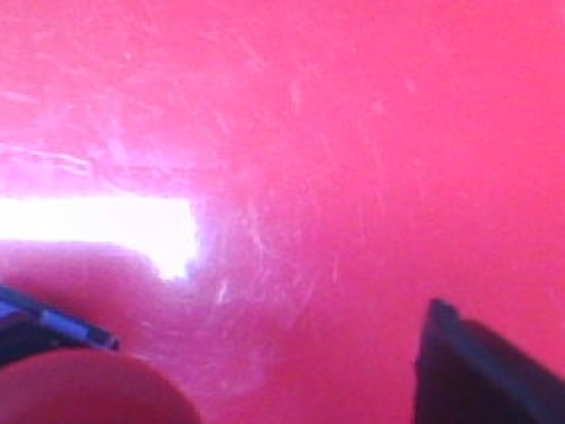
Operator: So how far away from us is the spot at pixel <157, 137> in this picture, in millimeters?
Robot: Its depth is about 196 millimeters.
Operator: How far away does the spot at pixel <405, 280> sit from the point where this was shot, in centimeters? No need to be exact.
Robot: Depth: 20 centimeters.
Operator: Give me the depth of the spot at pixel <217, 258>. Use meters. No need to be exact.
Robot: 0.20 meters from the camera.
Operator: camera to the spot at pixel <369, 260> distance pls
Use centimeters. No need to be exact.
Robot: Close to 20 centimeters.
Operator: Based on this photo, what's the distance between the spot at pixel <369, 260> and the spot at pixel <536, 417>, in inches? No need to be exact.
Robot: Roughly 4 inches.
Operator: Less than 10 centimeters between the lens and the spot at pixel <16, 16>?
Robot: No
